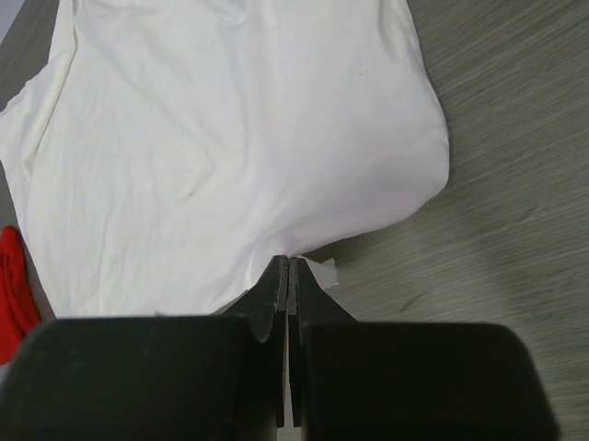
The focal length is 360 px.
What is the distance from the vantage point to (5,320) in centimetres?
58.8

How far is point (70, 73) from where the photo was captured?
1.537 ft

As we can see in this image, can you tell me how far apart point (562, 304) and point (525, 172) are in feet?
0.297

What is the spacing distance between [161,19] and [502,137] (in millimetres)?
342

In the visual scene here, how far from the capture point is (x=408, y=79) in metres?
0.263

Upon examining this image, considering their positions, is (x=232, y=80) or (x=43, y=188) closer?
(x=232, y=80)

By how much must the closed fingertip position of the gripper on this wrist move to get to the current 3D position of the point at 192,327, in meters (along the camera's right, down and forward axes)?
(-0.007, -0.008, -0.115)

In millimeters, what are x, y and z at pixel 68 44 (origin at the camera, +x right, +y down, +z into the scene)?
(-289, -224, 454)

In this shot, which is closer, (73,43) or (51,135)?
(73,43)

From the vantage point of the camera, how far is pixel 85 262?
1.695ft

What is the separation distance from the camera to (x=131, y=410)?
0.098 ft

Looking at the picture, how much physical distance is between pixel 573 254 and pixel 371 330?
25.7 cm

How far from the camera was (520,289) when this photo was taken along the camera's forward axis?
0.805ft

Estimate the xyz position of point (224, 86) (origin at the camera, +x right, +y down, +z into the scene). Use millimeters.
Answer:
(-69, -129, 347)

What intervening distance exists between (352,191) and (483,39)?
13.8cm

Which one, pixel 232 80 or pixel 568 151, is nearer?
pixel 568 151

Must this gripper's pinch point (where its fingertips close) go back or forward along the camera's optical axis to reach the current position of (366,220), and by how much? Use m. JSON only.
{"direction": "forward", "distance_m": 0.137}

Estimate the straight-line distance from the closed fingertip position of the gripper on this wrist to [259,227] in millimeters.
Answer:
202

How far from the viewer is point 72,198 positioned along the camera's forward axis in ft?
1.674

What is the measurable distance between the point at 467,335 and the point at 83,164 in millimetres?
551

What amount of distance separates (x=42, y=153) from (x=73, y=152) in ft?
0.223

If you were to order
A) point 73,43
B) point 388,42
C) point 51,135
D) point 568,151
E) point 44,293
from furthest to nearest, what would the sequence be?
point 44,293 → point 51,135 → point 73,43 → point 388,42 → point 568,151

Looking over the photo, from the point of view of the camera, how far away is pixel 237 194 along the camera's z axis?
0.357m

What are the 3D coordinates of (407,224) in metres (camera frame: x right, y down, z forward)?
(0.086, 0.004, 0.278)

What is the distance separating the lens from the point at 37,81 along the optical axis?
0.503m

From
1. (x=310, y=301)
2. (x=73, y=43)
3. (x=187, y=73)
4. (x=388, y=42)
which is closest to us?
(x=310, y=301)

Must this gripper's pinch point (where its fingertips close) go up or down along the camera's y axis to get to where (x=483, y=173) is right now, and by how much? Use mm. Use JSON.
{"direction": "up", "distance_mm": 50}
